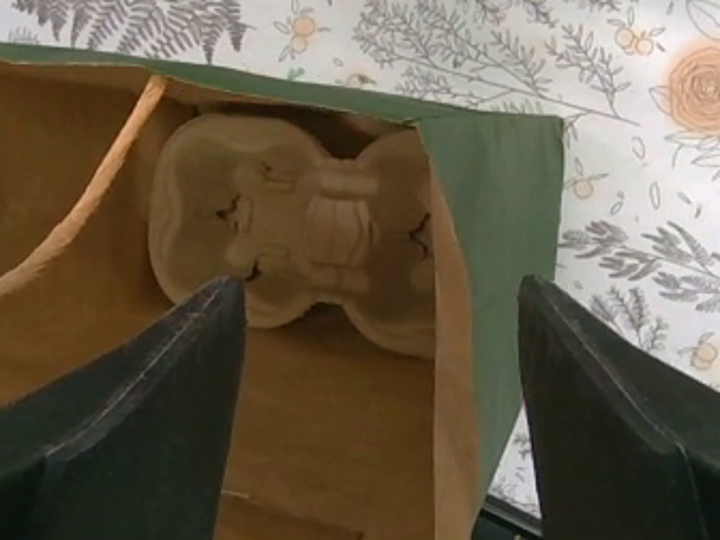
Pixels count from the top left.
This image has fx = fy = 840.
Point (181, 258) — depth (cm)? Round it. about 45 centimeters
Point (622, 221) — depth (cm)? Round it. about 41 centimeters
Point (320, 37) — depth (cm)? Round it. about 45 centimeters
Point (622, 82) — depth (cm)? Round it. about 40 centimeters
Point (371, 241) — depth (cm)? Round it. about 41 centimeters
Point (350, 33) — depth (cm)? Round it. about 44 centimeters
